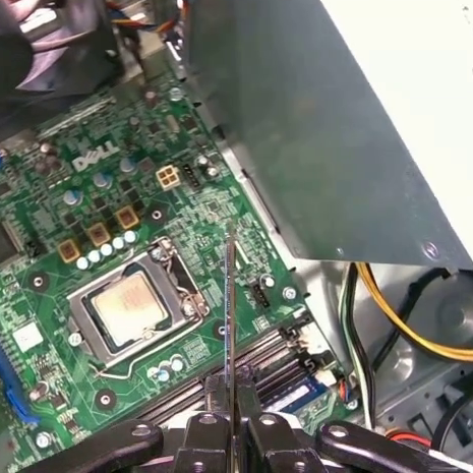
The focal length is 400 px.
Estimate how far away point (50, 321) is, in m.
0.223
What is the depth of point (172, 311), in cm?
22.1
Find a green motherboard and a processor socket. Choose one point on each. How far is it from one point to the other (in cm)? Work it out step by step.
Green motherboard: at (85, 248), depth ~ 22.6 cm
Processor socket: at (137, 304), depth ~ 22.1 cm
Offset across the image ~ 4.3 cm
Depth offset = 22.6 - 22.1 = 0.5 cm
Distance = sqrt(offset across the image**2 + depth offset**2) = sqrt(4.3**2 + 0.5**2) = 4.3 cm
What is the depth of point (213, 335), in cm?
22.9
